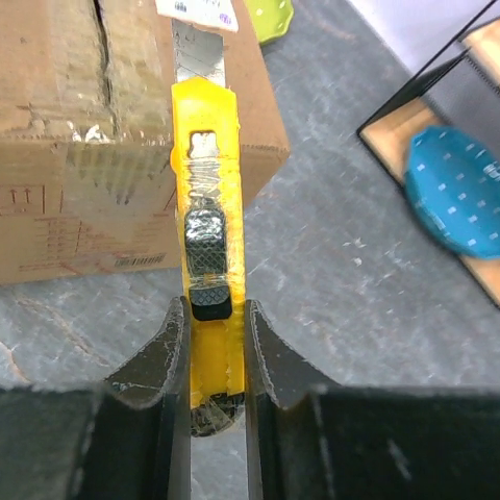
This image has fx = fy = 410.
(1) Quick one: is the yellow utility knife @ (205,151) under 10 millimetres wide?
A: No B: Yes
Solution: A
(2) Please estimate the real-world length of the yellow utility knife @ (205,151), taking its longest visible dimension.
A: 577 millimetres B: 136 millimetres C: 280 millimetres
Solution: B
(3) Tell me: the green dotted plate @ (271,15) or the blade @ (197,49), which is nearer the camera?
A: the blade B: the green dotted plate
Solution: A
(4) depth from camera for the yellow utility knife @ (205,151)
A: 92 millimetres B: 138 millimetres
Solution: B
